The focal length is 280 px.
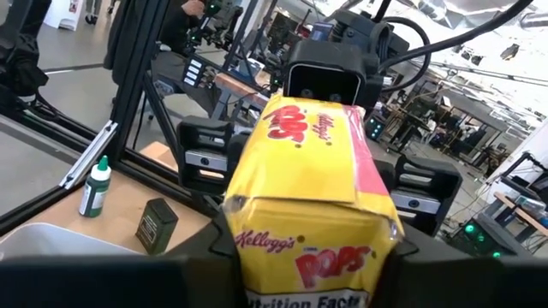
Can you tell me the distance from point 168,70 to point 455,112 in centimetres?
490.5

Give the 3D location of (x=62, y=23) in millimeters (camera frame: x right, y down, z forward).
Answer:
(-2558, -1560, 3351)

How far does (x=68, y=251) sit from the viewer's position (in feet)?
1.19

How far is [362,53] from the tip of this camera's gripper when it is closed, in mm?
132

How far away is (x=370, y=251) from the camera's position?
0.07m

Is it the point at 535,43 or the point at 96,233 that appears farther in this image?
the point at 535,43

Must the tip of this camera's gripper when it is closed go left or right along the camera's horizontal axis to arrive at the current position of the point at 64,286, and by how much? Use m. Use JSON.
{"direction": "left", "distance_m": 0.036}

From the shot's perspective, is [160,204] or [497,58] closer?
[160,204]

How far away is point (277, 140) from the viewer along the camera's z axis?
8.3 centimetres

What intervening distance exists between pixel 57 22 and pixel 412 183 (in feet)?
14.44

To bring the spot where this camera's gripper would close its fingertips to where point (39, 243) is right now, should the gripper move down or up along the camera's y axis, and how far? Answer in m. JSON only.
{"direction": "down", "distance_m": 0.097}

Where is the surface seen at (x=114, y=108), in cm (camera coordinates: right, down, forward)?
(-31.9, -8.8, 55.8)

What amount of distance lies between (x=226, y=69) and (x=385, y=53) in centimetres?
174.8

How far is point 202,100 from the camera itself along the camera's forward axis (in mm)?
1992

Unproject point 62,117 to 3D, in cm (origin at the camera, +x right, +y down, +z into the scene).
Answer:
(-48.6, -7.9, 63.6)

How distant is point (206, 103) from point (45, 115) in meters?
1.42

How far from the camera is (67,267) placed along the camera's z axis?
0.111 feet

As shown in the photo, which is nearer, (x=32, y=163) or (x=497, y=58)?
(x=32, y=163)

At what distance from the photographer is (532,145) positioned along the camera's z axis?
3.74 m

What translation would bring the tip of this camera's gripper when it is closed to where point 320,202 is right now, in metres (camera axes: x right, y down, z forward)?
(0.001, -0.007, -0.045)

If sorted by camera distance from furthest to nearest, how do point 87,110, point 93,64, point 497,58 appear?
1. point 497,58
2. point 93,64
3. point 87,110

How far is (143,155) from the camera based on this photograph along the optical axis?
2.183 feet

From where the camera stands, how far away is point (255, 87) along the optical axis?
6.148 feet

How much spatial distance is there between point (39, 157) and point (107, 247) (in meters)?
1.70

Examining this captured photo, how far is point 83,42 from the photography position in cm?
345.2

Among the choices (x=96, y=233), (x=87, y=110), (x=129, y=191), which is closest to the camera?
(x=96, y=233)

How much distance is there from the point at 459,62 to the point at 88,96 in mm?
5513
